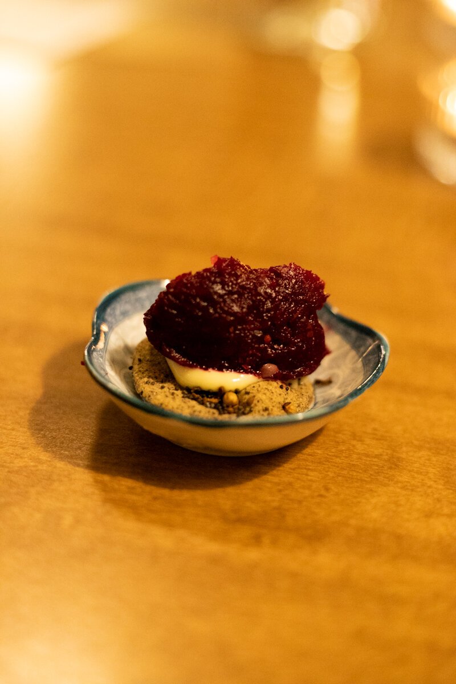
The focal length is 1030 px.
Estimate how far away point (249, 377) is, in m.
0.33
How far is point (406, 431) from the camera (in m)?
0.36
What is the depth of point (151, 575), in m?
0.29
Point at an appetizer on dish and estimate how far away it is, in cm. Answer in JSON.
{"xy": [232, 341], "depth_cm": 32.2}
